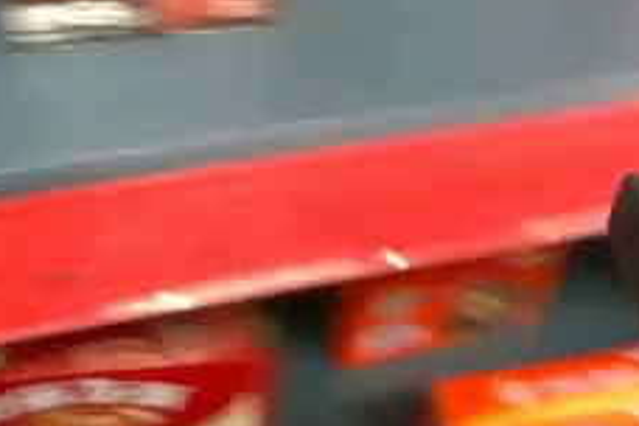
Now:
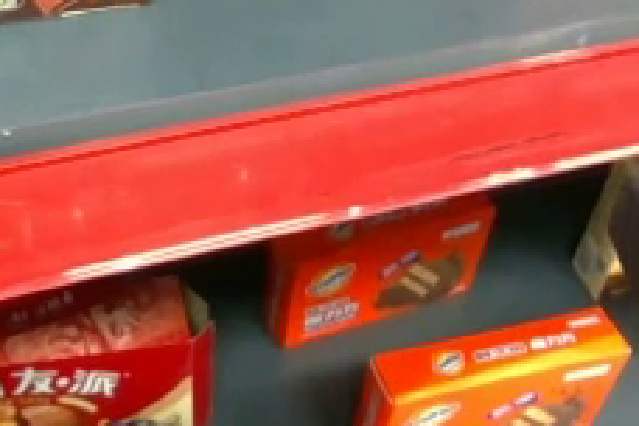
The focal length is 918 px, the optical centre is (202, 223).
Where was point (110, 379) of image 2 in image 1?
[170, 392]
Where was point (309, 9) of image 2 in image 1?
[425, 38]
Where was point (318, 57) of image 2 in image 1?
[436, 87]
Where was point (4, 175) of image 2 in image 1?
[125, 193]
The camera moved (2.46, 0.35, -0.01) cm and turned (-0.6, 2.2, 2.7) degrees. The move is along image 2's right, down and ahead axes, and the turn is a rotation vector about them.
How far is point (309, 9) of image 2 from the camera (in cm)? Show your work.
Match in image 1: (425, 38)
Lens distortion: small
With the camera's turn undone = (425, 38) rotated by (0.6, -2.2, -2.7) degrees = (379, 20)
Shift in x = 379 - 309 = 70 px
Pixels from centre = 379 - 202 = 177 px
Depth = (focal length · move right - pixels from centre · move ahead) / shift = (918 · 2.46 - 177 · (-0.01)) / 70 = (2258.28 - (-1.77)) / 70 = 2260.05 / 70 = 32.3 cm
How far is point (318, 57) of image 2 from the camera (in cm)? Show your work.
Match in image 1: (436, 87)
Lens distortion: small
With the camera's turn undone = (436, 87) rotated by (0.6, -2.2, -2.7) degrees = (392, 68)
Shift in x = 392 - 318 = 74 px
Pixels from centre = 392 - 202 = 190 px
Depth = (focal length · move right - pixels from centre · move ahead) / shift = (918 · 2.46 - 190 · (-0.01)) / 74 = (2258.28 - (-1.9)) / 74 = 2260.18 / 74 = 30.5 cm
